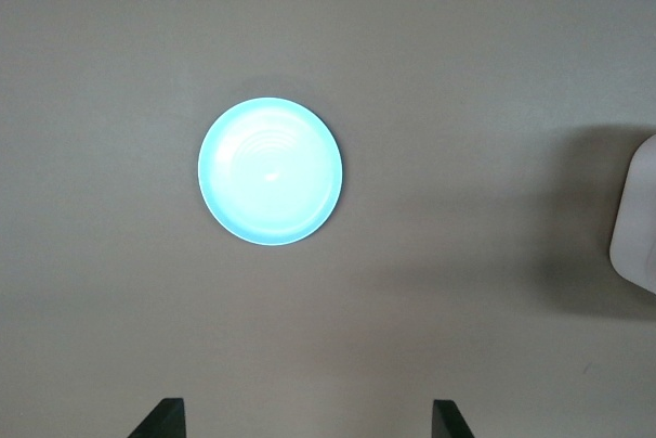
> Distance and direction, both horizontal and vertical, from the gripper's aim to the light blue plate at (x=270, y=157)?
Left: 7.4cm / up: 16.7cm
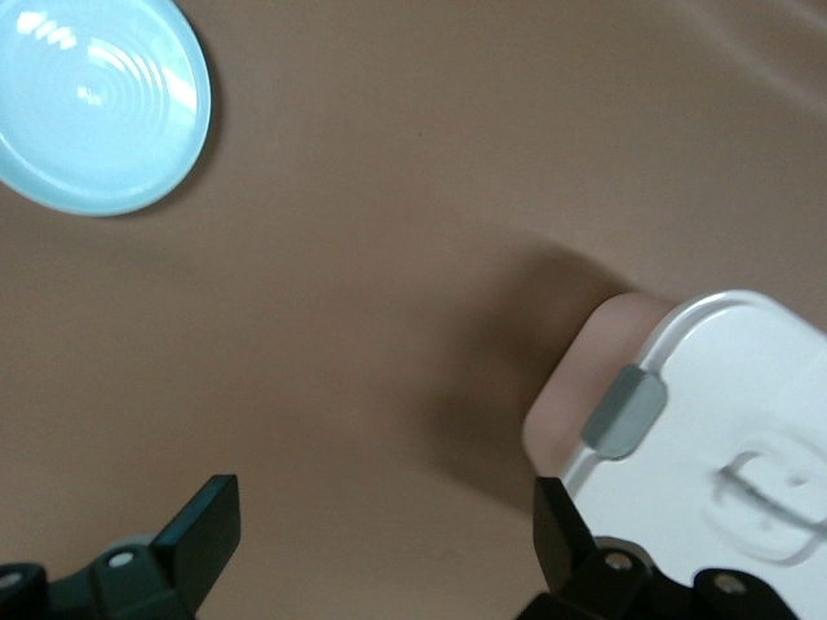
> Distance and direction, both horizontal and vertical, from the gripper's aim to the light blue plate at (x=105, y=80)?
Left: 22.9cm / up: 22.2cm
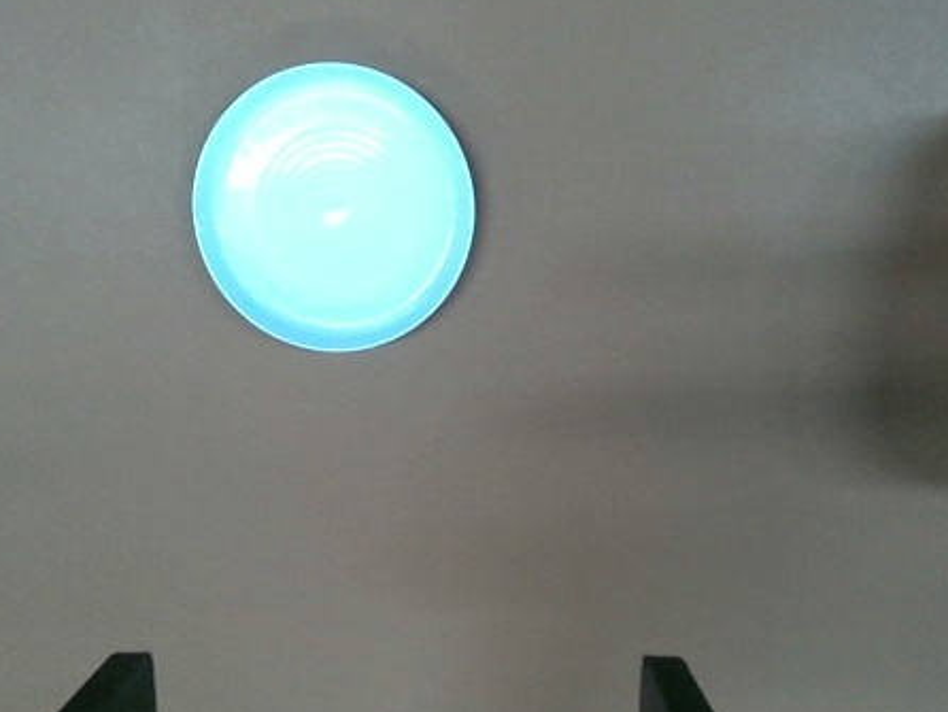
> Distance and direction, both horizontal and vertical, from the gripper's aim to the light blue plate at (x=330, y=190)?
Left: 6.9cm / up: 16.2cm
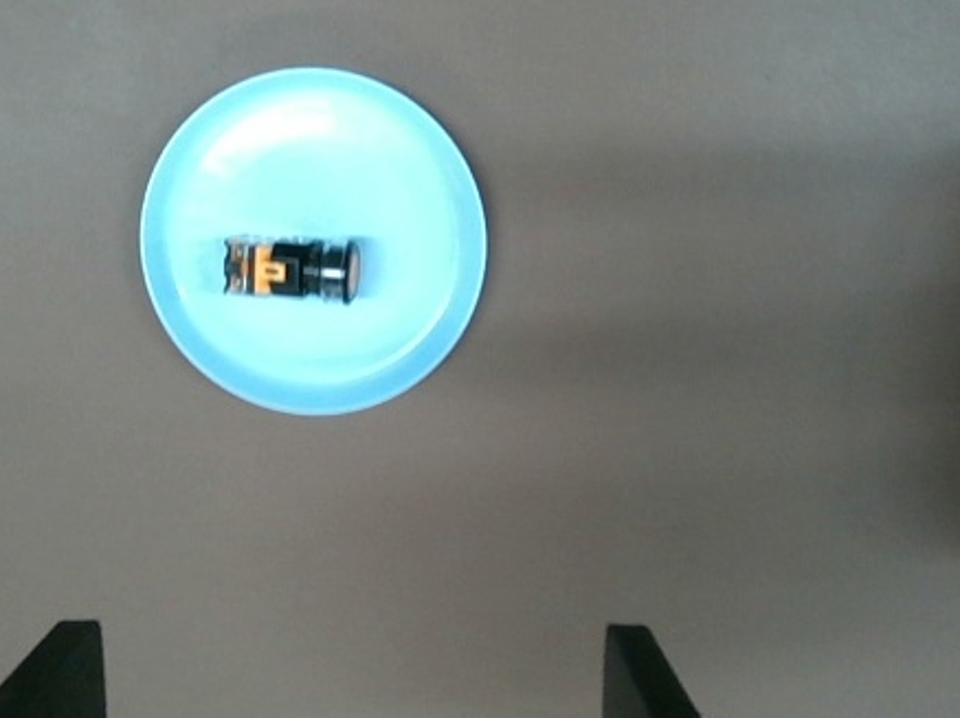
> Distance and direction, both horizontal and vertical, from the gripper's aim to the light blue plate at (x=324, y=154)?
Left: 3.5cm / up: 14.0cm
